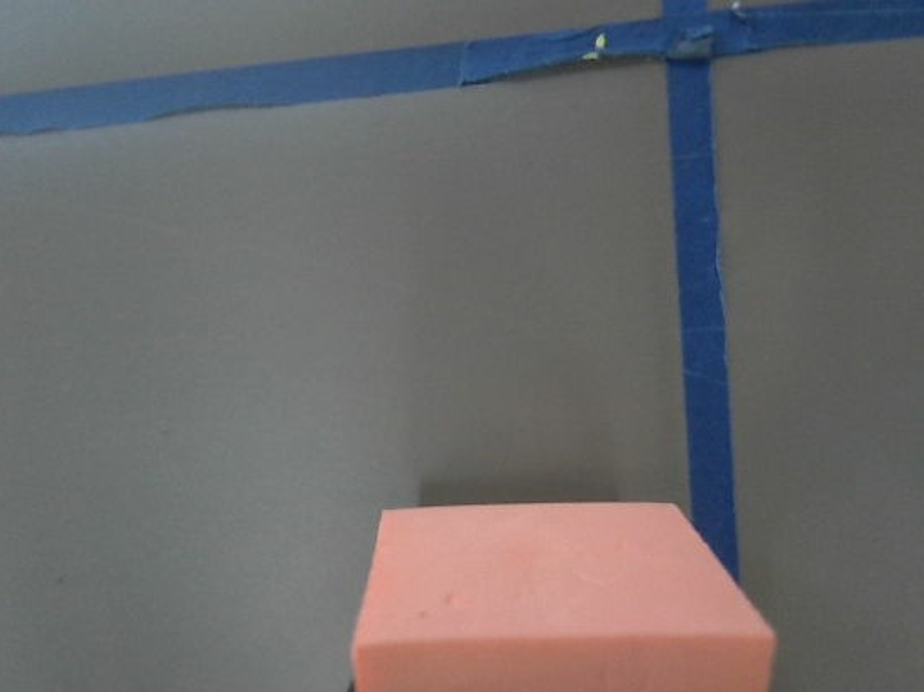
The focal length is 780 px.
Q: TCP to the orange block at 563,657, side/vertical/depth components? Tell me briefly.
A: To get to the orange block at 563,657: 0.0 cm right, 2.6 cm up and 4.5 cm back.
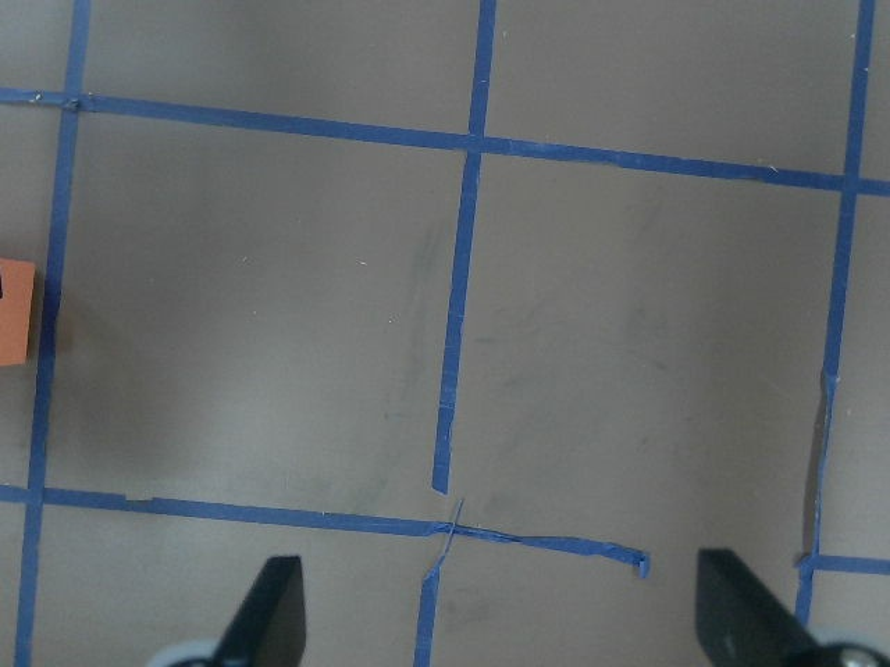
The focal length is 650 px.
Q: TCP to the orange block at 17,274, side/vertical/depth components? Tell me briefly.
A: To get to the orange block at 17,274: 26.5 cm left, 7.1 cm up and 22.1 cm forward.
